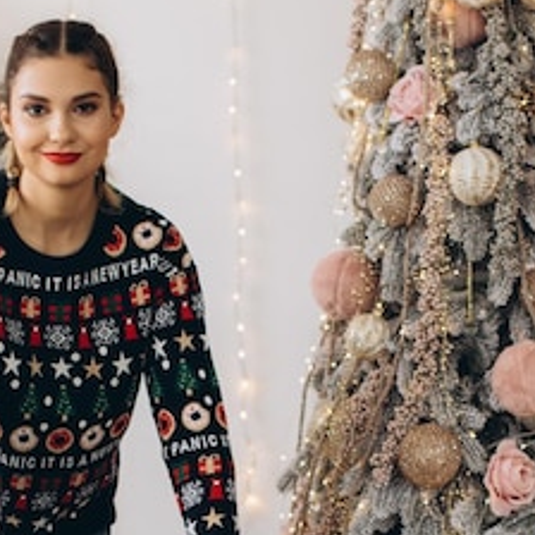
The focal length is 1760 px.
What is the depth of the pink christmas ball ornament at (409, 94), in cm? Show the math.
Edges: (413, 66), (413, 121)
Real size ≈ 7.7 cm
Size in the image = 121 - 66 = 55 px
Distance from the camera = focal length × real size / size in the image = 1760 × 7.7 / 55 = 246.4 cm
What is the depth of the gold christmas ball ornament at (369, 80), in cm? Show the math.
Edges: (371, 50), (371, 104)
Real size ≈ 7.7 cm
Size in the image = 104 - 50 = 54 px
Distance from the camera = focal length × real size / size in the image = 1760 × 7.7 / 54 = 251.0 cm
